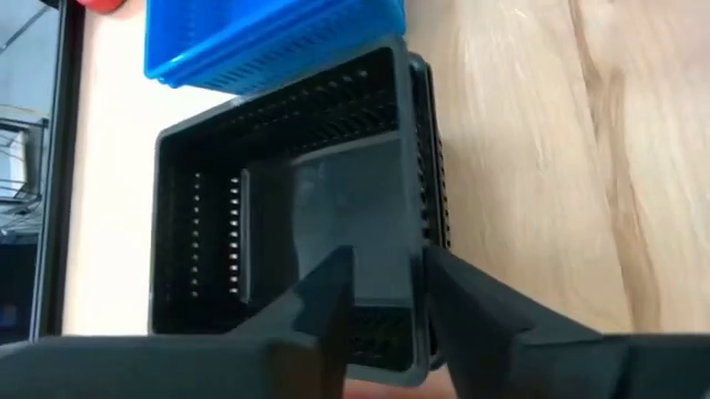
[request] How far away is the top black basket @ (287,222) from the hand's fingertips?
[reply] 4.9 inches
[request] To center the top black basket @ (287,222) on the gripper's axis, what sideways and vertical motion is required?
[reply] left 2.1 inches; down 1.2 inches
